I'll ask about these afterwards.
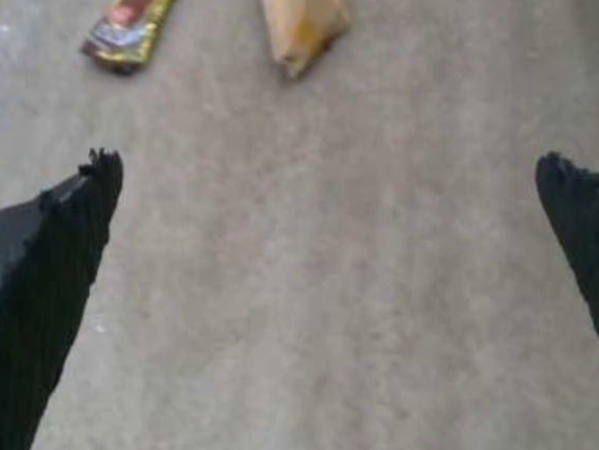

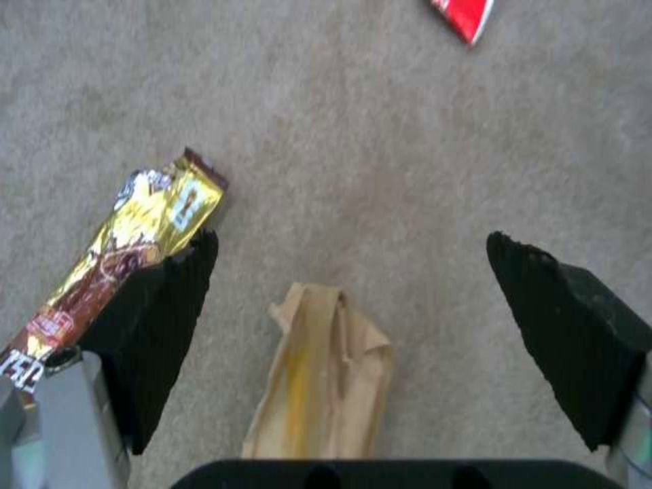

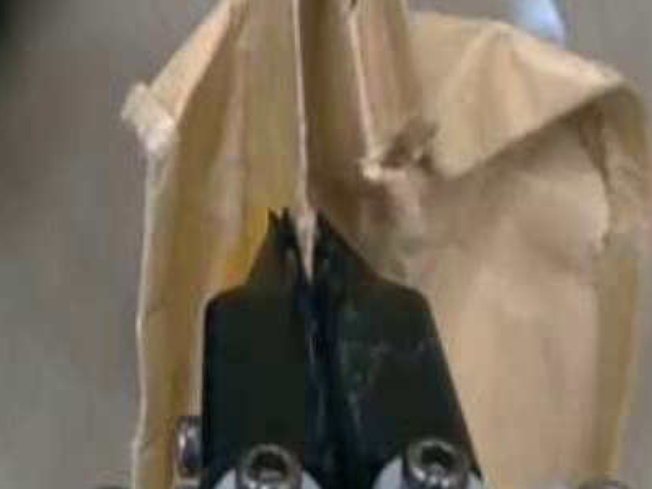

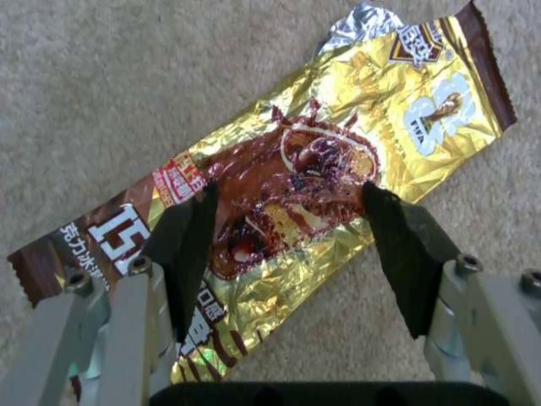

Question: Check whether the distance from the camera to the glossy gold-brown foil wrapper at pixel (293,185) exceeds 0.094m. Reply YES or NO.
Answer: YES

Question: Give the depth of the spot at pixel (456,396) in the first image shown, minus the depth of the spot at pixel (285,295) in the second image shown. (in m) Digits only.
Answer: 0.094

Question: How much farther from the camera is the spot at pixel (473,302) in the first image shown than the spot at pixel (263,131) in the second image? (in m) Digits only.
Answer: 0.083

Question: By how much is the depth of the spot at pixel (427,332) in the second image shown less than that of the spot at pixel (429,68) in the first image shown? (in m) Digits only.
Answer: 0.221

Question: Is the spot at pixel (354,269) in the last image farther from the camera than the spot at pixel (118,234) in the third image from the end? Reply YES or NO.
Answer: NO

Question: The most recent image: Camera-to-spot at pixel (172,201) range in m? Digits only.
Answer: 0.114

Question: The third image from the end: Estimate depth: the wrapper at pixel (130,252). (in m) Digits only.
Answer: 0.263

